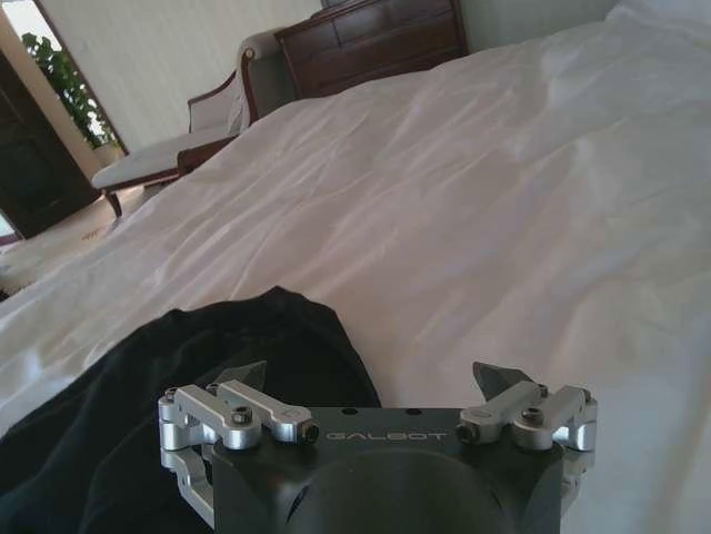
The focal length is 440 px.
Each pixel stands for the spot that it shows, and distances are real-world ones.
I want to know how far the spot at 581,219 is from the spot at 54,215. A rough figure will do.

501 cm

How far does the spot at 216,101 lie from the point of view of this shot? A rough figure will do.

348 cm

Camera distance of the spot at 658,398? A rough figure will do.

24 cm

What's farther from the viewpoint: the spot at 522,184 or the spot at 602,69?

the spot at 602,69

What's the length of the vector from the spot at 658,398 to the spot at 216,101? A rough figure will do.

376 cm

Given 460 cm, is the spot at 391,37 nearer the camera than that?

yes

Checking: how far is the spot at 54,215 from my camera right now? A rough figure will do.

428 cm

